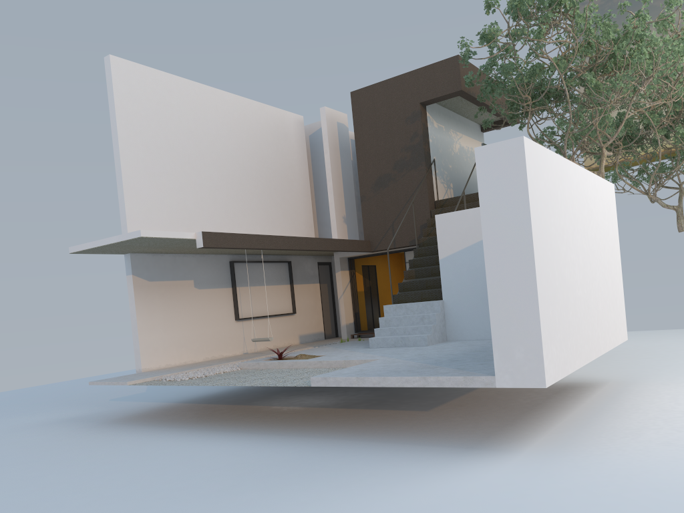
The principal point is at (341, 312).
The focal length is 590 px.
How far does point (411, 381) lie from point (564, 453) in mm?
1667

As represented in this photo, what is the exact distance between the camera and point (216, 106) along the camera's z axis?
41.9ft

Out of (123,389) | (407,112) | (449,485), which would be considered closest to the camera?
(449,485)

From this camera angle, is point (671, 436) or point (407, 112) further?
point (407, 112)

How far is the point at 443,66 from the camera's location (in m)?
12.4

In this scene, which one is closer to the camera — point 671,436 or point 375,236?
point 671,436

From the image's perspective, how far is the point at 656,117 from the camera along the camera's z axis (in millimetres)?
14349

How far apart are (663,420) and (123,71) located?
10423 mm

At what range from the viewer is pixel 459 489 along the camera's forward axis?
4.85 meters

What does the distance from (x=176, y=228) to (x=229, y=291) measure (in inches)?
71.7

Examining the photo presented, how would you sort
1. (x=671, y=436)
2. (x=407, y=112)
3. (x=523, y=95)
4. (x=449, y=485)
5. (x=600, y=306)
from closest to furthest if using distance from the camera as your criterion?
(x=449, y=485) < (x=671, y=436) < (x=600, y=306) < (x=523, y=95) < (x=407, y=112)

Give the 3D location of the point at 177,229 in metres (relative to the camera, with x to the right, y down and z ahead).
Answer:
(-3.26, -1.64, 11.66)

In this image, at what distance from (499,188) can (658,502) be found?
3018 mm

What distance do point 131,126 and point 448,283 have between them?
257 inches

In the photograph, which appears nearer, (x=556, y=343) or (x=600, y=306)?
(x=556, y=343)

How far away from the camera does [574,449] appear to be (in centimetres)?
568

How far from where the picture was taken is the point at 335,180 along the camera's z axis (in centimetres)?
1478

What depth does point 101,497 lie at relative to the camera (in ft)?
18.3

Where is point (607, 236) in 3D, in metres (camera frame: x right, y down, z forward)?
(3.71, -1.05, 8.24)

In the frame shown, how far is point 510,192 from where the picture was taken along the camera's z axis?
18.3 feet

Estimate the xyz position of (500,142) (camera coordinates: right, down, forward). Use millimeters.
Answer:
(1508, -1612, 5604)

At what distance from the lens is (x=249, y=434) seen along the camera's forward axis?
25.6 ft

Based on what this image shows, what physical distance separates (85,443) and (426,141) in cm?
911
